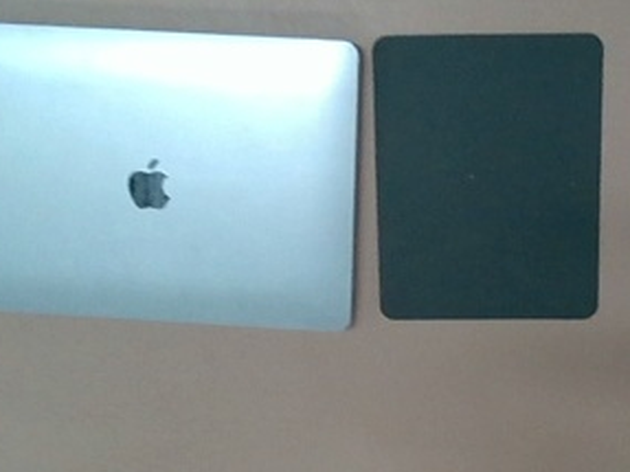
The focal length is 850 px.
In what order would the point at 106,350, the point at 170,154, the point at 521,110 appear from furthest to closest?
1. the point at 106,350
2. the point at 170,154
3. the point at 521,110

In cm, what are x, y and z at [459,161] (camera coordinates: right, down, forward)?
(10.6, -5.4, 61.4)

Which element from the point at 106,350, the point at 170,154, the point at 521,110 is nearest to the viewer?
the point at 521,110

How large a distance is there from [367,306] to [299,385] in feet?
0.274

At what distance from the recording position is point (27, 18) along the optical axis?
25.89 inches

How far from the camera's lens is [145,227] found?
25.99 inches

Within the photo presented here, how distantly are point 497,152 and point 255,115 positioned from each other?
17.5cm

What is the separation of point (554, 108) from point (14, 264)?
42.0cm

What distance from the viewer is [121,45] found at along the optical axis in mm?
641

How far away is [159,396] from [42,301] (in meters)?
0.113

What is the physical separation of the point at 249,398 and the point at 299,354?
0.055 m

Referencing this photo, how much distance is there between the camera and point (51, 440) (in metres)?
0.712

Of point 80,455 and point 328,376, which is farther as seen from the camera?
point 80,455

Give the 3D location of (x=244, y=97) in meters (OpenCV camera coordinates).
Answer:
(-0.047, -0.098, 0.628)

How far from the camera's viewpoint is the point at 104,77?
64.7cm

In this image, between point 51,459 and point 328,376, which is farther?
point 51,459

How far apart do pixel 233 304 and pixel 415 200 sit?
0.158 m

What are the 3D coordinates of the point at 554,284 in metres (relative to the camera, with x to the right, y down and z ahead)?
(0.178, 0.036, 0.616)

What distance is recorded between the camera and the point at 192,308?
667 mm

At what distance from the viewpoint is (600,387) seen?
623mm

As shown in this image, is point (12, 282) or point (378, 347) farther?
point (12, 282)

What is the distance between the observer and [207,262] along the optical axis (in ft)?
2.154

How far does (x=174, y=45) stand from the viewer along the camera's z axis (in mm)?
634
